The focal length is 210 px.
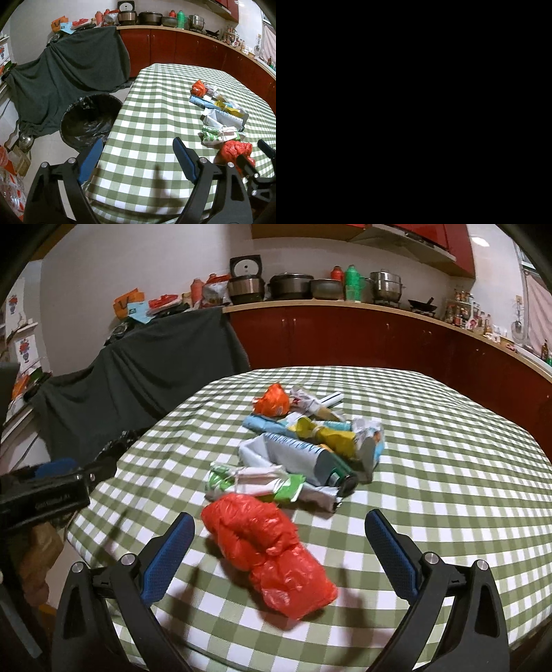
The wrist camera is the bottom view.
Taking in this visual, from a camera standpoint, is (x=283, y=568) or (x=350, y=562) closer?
(x=283, y=568)

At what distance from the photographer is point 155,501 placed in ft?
0.60

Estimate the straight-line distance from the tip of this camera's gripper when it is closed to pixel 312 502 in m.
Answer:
0.05

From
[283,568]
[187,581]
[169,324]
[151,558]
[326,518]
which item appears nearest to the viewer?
[151,558]

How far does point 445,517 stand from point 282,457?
0.17 m

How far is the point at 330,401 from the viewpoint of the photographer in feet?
0.96

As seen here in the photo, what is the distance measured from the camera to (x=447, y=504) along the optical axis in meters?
0.15

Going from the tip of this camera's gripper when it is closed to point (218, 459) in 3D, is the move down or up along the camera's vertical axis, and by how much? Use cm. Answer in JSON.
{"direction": "up", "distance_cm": 3.3}

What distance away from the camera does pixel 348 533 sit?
0.486 ft

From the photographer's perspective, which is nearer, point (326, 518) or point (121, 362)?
point (326, 518)

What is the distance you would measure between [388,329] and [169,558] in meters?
1.62

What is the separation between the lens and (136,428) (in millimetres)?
1264

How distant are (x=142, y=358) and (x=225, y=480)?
146.3 cm

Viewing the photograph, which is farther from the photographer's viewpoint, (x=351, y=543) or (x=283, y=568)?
(x=351, y=543)

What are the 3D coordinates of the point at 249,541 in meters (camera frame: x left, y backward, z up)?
(0.017, -0.111, -0.048)

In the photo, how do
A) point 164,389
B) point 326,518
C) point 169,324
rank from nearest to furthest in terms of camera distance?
point 326,518, point 169,324, point 164,389

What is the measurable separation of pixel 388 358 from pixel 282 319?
0.80m

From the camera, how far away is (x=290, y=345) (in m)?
1.21

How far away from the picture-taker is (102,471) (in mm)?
126

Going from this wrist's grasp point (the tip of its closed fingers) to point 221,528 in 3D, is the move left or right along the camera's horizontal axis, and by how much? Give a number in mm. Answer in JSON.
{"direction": "left", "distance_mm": 35}

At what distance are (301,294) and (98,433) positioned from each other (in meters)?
1.71

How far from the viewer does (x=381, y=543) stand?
0.09m

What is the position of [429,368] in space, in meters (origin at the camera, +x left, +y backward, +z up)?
(-1.219, -1.286, 0.711)

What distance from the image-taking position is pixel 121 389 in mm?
1159

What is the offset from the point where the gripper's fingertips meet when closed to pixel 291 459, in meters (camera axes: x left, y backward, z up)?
(-0.009, -0.052, 0.034)

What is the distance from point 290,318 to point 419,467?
125.2cm

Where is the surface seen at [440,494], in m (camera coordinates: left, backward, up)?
(-0.162, -0.165, -0.038)
